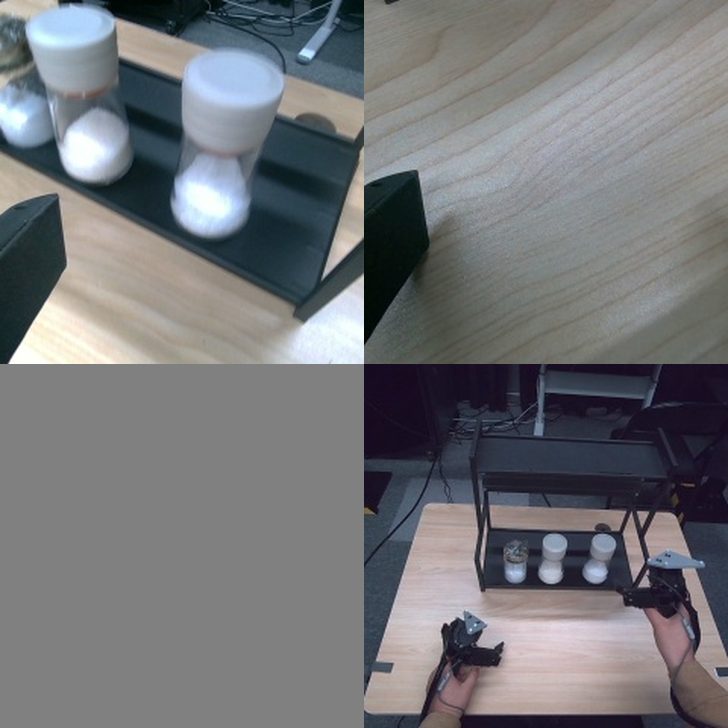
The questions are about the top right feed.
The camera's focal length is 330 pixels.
From the lens, the bare wooden table at (563,137) is about 0.13 metres away.
Pixel (472,89) is at a depth of 0.14 metres.
The distance from the camera to pixel (422,270) comes out to 0.11 metres.
Pixel (652,96) lies at roughly 0.14 metres from the camera.
Out of pixel (637,99) and pixel (646,242), the one further from the camera is pixel (637,99).
The range from the camera to pixel (580,176) is 0.12 metres.
The camera sees pixel (510,272) at a depth of 0.11 metres.
